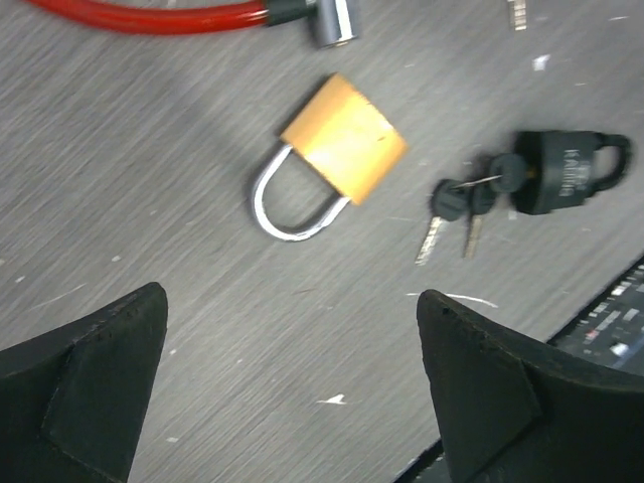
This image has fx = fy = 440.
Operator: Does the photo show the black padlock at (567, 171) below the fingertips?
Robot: no
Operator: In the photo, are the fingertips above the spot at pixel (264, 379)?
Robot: yes
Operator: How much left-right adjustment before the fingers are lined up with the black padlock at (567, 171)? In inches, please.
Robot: 7.2 in right
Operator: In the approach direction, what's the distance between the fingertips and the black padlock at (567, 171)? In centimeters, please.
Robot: 14.1 cm
